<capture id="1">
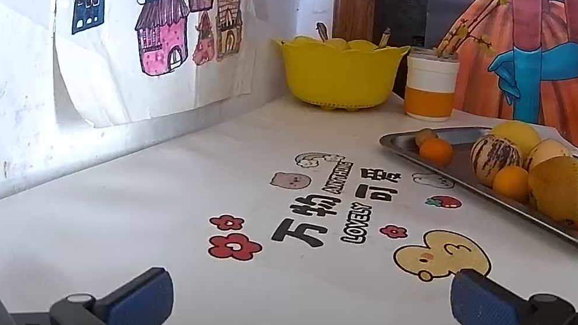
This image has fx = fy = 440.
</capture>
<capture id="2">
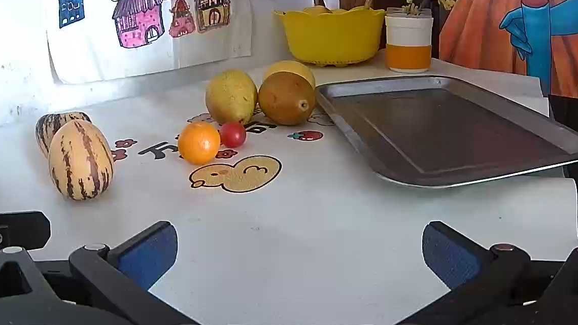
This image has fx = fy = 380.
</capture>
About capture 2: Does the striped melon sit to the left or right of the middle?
Left.
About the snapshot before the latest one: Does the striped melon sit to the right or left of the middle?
Right.
